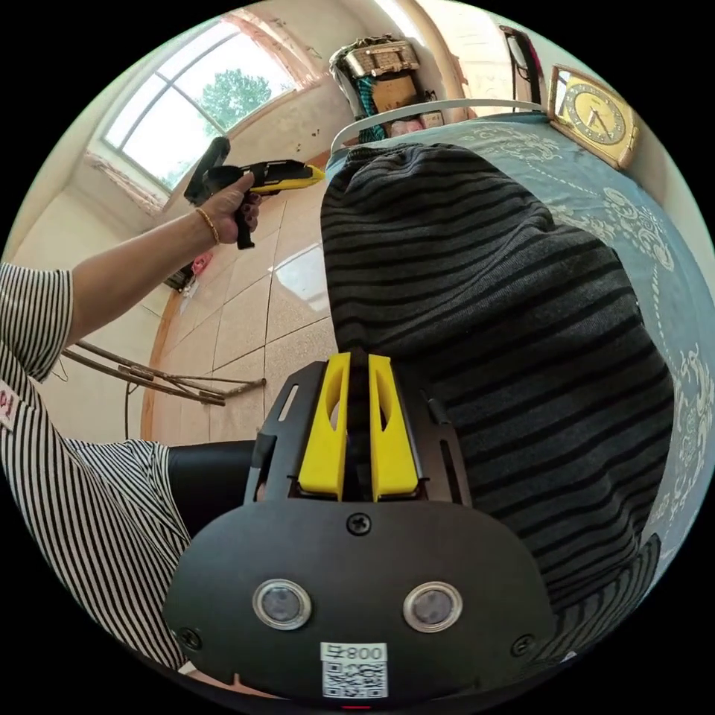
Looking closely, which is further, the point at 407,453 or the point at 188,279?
the point at 188,279

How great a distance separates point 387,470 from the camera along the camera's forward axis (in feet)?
0.21

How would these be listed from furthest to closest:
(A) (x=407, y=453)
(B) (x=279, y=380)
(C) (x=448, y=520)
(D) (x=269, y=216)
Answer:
1. (D) (x=269, y=216)
2. (B) (x=279, y=380)
3. (A) (x=407, y=453)
4. (C) (x=448, y=520)

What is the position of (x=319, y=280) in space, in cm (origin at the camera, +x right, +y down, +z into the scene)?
(-23.8, -48.0, 115.1)

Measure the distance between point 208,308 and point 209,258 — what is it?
1322mm

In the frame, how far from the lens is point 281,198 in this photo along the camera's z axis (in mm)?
1980

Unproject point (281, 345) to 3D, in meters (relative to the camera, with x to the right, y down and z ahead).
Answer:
(-0.436, -0.098, 1.116)

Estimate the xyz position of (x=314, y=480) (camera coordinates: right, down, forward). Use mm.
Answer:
(-15, 38, 60)

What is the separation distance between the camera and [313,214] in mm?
1463

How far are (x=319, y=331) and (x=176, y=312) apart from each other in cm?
323.2

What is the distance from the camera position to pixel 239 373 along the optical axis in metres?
1.22

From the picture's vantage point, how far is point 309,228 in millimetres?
1401

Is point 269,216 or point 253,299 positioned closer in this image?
point 253,299

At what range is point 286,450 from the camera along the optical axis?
68 millimetres

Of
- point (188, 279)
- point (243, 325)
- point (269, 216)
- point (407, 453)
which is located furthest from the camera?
point (188, 279)

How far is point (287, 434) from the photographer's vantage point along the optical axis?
7.4 cm

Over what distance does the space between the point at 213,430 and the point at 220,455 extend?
1301 mm

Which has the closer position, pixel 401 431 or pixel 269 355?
pixel 401 431

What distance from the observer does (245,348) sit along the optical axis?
126.9 cm

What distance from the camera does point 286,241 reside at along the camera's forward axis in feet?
4.85

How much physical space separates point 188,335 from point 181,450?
94.70 inches

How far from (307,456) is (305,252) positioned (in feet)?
4.96

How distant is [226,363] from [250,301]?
503 millimetres
